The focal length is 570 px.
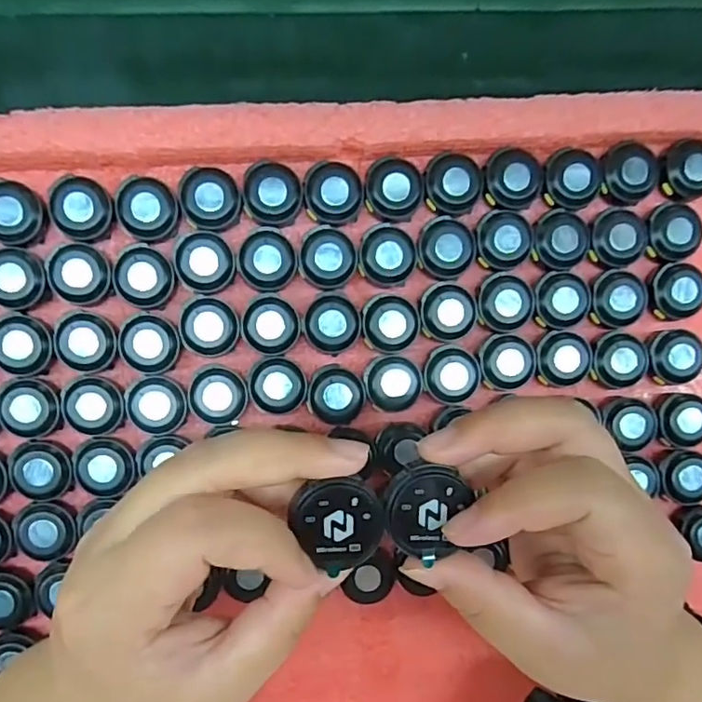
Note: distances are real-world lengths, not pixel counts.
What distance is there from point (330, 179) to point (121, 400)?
150 mm

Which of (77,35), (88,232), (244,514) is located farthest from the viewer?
(77,35)

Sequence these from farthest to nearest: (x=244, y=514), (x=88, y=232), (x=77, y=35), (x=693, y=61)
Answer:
1. (x=693, y=61)
2. (x=77, y=35)
3. (x=88, y=232)
4. (x=244, y=514)

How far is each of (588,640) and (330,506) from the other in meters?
0.09

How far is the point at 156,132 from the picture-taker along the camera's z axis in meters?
0.28

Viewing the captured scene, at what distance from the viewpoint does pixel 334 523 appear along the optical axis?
167mm

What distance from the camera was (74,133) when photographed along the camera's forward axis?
10.86 inches

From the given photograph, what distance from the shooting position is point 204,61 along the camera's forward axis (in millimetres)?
316

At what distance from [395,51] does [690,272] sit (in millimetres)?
199

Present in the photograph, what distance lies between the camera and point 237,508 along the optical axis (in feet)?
0.48

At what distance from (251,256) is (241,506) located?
16.3 cm

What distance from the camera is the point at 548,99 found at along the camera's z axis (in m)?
0.30

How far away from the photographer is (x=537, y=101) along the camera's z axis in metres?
0.30

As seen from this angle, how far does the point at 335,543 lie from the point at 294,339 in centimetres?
14.0

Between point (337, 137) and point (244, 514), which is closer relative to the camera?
point (244, 514)

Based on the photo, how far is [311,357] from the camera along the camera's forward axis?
29.9cm

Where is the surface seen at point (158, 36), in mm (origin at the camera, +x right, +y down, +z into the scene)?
(-99, -158, 311)

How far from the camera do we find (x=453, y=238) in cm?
29.7

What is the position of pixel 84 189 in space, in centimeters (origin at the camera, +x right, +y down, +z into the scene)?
(-12.7, -7.5, 27.7)

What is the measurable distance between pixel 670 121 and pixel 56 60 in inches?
12.49

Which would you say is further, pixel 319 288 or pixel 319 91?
pixel 319 91

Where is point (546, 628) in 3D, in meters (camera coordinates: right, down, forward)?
(0.063, 0.089, 0.173)
